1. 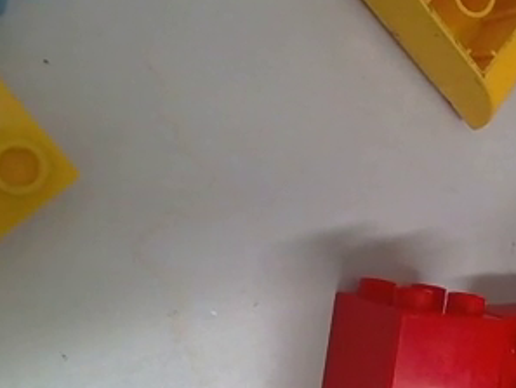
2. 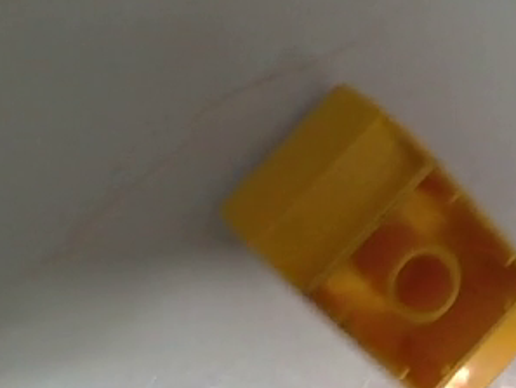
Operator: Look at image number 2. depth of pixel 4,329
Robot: 12.7 centimeters.
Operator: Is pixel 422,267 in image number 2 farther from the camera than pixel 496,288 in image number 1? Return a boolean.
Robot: False
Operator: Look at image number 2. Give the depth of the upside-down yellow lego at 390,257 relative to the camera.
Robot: 11.4 centimeters.
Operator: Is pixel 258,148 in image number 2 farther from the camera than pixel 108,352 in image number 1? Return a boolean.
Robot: False
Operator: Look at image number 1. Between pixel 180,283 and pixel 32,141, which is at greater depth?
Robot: Pixel 180,283.
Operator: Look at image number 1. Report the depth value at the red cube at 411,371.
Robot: 14.8 centimeters.
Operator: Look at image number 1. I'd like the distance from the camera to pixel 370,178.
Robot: 18.0 centimeters.
